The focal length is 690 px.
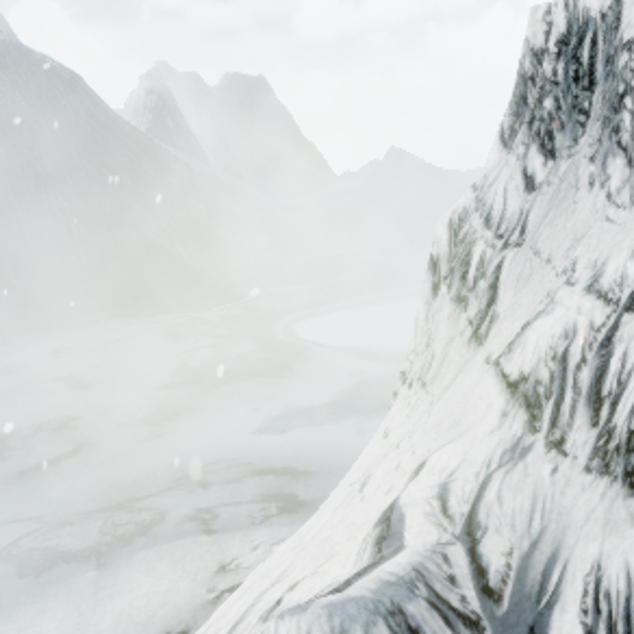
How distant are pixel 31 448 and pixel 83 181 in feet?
48.2

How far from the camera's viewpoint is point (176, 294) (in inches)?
819

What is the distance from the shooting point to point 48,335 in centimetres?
1873

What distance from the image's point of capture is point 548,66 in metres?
3.56

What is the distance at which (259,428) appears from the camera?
926 centimetres

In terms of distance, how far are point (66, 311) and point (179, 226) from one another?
5130mm

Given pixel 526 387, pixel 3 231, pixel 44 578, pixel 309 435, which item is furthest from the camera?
pixel 3 231

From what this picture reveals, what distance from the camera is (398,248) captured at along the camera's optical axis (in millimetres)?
22579

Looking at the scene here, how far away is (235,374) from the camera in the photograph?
37.2ft

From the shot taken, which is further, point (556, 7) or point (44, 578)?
point (44, 578)

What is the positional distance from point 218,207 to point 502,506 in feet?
80.6

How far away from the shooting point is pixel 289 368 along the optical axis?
11.5 m

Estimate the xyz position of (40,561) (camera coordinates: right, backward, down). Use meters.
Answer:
(-2.33, -6.18, 1.97)

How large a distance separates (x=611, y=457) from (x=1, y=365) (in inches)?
596

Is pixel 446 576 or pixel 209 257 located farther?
pixel 209 257

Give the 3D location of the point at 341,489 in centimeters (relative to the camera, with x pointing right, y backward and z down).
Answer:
(11, -350, 78)

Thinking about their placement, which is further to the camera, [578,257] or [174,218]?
[174,218]

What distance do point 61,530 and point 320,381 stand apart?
15.6 feet

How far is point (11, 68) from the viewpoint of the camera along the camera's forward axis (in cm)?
2341

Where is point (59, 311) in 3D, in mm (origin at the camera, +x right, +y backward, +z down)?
(-7298, -19625, -264)

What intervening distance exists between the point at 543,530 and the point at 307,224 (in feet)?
105

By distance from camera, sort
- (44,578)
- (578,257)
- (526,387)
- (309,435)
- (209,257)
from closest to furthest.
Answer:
(526,387) < (578,257) < (44,578) < (309,435) < (209,257)

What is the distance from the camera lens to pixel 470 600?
2.25m
